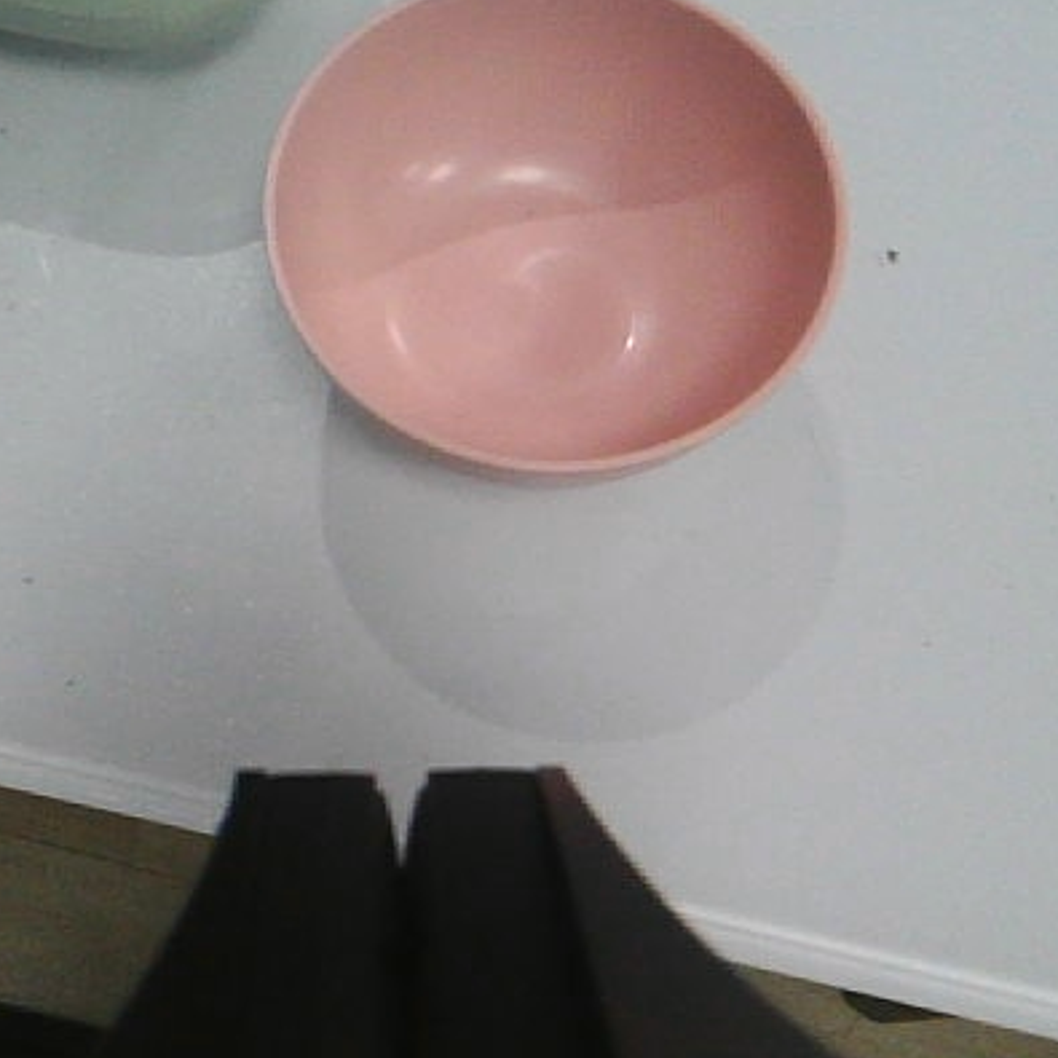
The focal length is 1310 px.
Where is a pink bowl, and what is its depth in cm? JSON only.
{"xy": [555, 212], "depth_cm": 35.6}
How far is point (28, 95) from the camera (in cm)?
39.1
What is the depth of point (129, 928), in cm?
108.1
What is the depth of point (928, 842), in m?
0.314
